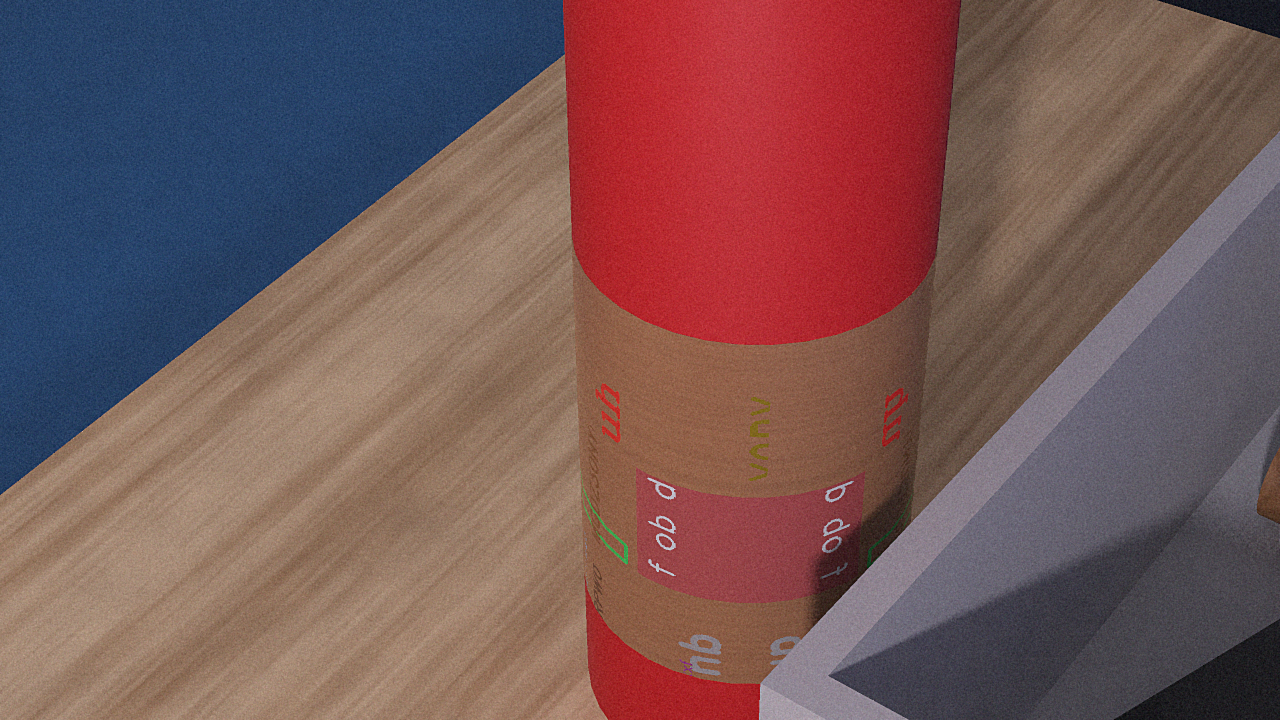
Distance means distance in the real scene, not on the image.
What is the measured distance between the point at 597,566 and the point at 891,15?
0.189 meters

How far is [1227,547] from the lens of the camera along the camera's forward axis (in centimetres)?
65.8

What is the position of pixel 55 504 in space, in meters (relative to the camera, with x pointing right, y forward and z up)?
(-0.181, 0.682, -0.045)

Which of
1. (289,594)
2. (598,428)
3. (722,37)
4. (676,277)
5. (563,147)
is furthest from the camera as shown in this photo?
(563,147)

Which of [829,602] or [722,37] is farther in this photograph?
[829,602]

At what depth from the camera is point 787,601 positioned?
55.2 cm

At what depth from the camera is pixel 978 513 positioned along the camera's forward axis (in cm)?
50.6

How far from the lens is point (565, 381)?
0.724 m

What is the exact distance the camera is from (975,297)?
2.476ft

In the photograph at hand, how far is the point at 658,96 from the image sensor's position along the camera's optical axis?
461mm

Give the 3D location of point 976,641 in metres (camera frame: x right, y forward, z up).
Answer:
(0.083, 0.543, -0.070)

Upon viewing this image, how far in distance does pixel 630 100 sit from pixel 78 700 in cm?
26.7

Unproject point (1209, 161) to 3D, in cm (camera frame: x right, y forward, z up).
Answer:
(21.1, 81.4, 7.3)

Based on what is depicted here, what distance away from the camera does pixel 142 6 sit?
2.169 m

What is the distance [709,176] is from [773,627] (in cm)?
14.1

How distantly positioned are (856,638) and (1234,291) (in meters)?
0.194

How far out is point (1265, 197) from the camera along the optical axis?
23.47 inches

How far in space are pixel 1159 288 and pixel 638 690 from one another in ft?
0.568

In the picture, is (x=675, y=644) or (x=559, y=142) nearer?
(x=675, y=644)

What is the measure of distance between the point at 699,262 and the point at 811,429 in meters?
0.056

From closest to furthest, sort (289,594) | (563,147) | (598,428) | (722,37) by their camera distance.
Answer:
(722,37) → (598,428) → (289,594) → (563,147)

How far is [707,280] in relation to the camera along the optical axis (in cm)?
48.7

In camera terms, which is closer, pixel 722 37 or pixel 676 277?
pixel 722 37
